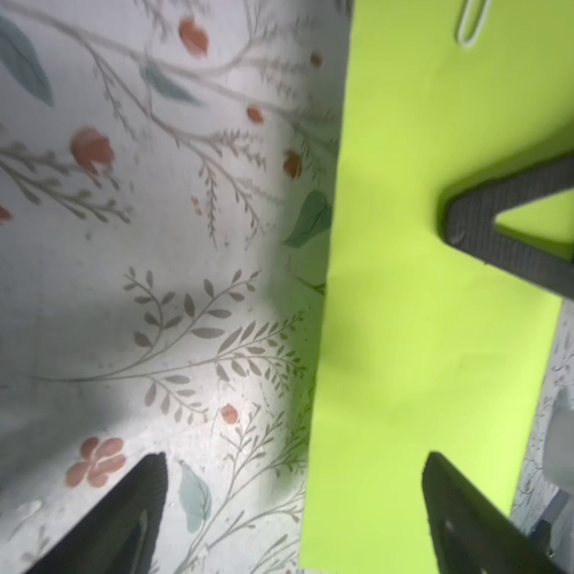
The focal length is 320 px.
(1) Gripper-to-clip near x=472, y=22 alignment offset, please.
Solution: right by 58 millimeters, up by 112 millimeters
